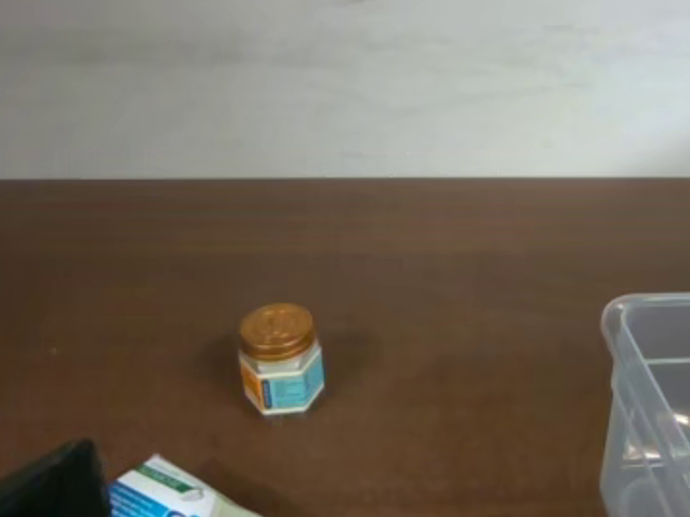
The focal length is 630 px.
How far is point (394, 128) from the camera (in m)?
0.608
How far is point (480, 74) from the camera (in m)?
0.584
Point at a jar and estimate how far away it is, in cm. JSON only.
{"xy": [280, 348], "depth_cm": 32.3}
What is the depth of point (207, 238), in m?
0.522
